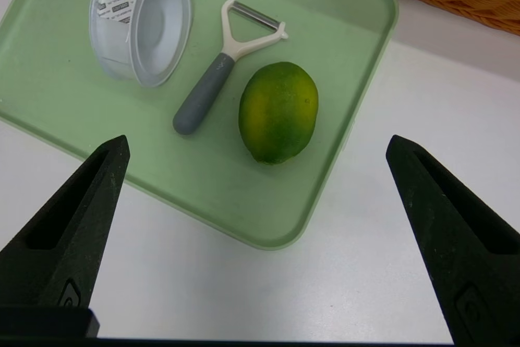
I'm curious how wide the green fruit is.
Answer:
6.1 centimetres
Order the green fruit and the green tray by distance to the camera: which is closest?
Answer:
the green fruit
